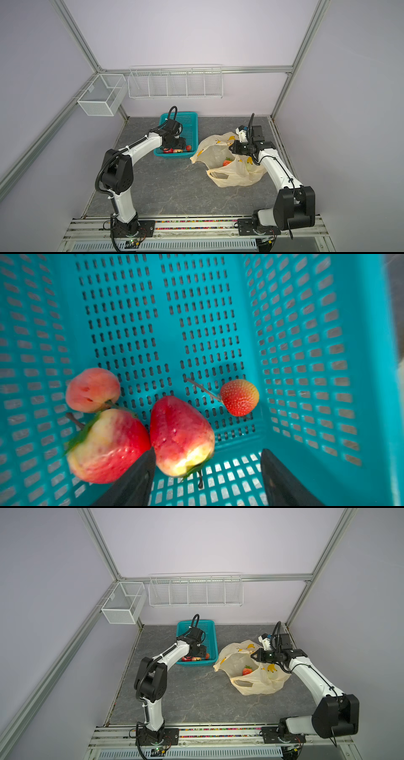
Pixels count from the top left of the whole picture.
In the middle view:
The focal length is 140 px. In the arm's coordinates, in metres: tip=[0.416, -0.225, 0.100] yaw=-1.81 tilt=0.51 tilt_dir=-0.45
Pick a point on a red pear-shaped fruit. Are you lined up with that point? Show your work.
Red pear-shaped fruit: pixel (181, 435)
Where the gripper would land: (199, 441)
Error right in the image ≈ -0.015 m
Error up in the image ≈ 0.004 m
Image right, in the arm's axes = (cos(yaw), sin(yaw)) = (cos(-1.81), sin(-1.81)) = (-0.237, -0.972)
Image up, in the arm's axes = (-sin(yaw), cos(yaw)) = (0.972, -0.237)
Move = error right × image right + error up × image up = -0.015 × (-0.237, -0.972) + 0.004 × (0.972, -0.237) = (0.007, 0.014) m
Target = tip + move = (0.416, -0.225) + (0.007, 0.014) = (0.423, -0.211) m
Distance to move = √(0.007² + 0.014²) = 0.016 m
Lined up (within 0.02 m)? 0.016 < 0.02, so yes
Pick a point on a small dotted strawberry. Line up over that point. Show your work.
Small dotted strawberry: pixel (239, 397)
Where the gripper would land: (199, 441)
Error right in the image ≈ 0.042 m
Error up in the image ≈ 0.035 m
Image right, in the arm's axes = (cos(yaw), sin(yaw)) = (cos(-1.81), sin(-1.81)) = (-0.237, -0.972)
Image up, in the arm's axes = (-sin(yaw), cos(yaw)) = (0.972, -0.237)
Move = error right × image right + error up × image up = 0.042 × (-0.237, -0.972) + 0.035 × (0.972, -0.237) = (0.024, -0.049) m
Target = tip + move = (0.416, -0.225) + (0.024, -0.049) = (0.440, -0.274) m
Distance to move = √(0.024² + (-0.049)²) = 0.055 m
Lined up to begin with (within 0.02 m)? 0.055 ≥ 0.02, so no
